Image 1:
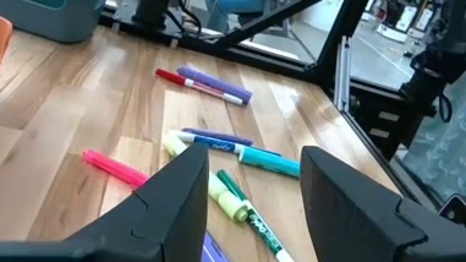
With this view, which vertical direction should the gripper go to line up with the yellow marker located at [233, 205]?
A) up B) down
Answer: B
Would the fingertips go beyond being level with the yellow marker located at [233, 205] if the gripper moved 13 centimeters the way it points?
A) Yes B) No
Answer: B
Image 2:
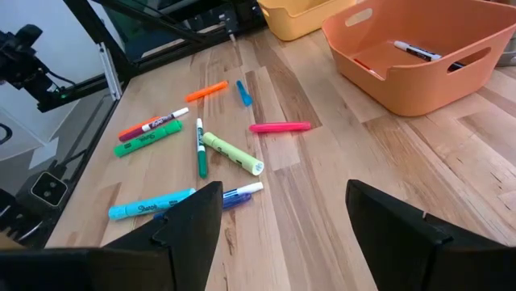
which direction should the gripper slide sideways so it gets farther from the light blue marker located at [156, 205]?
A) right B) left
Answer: A
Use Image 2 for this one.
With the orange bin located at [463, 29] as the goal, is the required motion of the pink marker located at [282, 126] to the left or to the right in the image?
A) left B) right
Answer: B
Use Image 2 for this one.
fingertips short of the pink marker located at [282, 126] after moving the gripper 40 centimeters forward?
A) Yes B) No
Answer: B
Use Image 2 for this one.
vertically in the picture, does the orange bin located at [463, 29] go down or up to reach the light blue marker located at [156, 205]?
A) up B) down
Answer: B
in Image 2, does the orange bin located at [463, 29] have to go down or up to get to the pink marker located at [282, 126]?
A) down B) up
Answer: A
